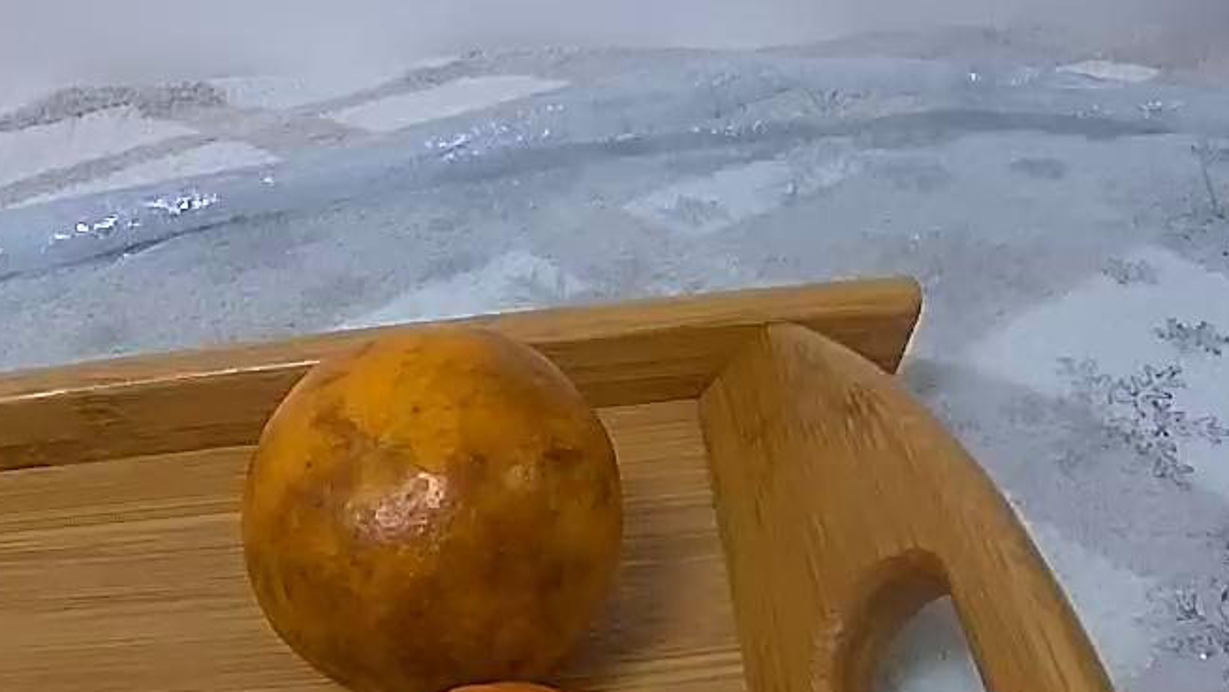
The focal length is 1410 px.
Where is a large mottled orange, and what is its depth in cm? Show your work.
Pixel: (431, 514)
Endpoints: (246, 555), (617, 470)
Apparent span = √((617 - 246)² + (555 - 470)²) = 381 px
Real span ≈ 5.1 cm
Distance = focal length · real span / apparent span = 1410 · 5.1 / 381 = 18.9 cm
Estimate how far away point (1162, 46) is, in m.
0.53
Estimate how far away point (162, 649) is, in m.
0.22
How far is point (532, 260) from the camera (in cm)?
34.8
